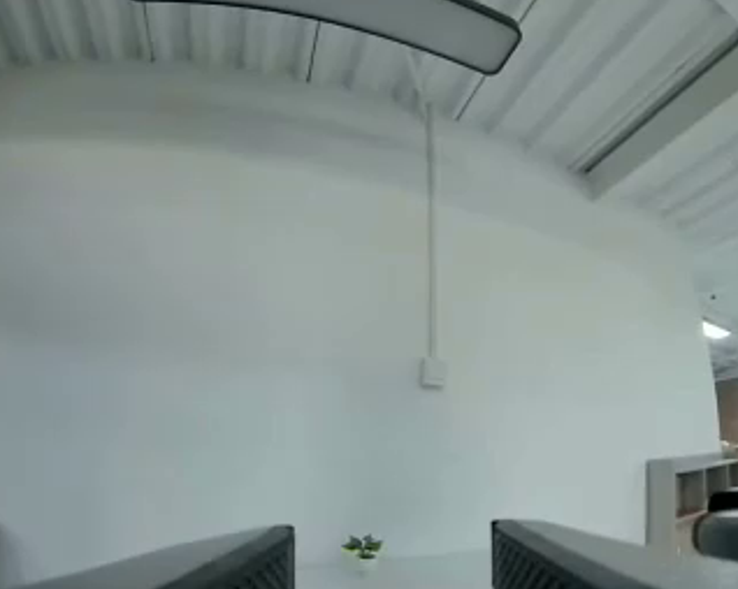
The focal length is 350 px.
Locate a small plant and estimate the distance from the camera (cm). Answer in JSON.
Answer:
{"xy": [365, 548], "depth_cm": 74.1}

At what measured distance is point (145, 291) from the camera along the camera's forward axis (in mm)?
947

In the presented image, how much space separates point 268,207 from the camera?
1156mm

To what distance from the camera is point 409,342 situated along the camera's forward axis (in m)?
1.10

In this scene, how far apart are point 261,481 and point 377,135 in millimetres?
1336

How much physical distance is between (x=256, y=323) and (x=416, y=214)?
70.8 cm

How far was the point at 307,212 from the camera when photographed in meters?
1.19

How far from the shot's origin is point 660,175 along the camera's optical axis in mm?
1623

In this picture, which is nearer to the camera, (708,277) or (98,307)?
(98,307)

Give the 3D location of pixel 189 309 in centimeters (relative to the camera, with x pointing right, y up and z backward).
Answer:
(-52.3, -3.4, -96.2)

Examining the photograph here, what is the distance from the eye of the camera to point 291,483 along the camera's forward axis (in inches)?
33.44

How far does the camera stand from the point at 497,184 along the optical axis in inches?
59.48

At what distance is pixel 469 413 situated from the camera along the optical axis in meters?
1.06

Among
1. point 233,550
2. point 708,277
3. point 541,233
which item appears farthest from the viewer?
point 708,277

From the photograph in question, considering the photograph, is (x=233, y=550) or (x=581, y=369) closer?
(x=233, y=550)

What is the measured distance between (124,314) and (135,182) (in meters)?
0.47

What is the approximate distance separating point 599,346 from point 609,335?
10.2 centimetres

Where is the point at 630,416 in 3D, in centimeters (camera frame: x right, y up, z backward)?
(115.8, -51.0, -125.1)
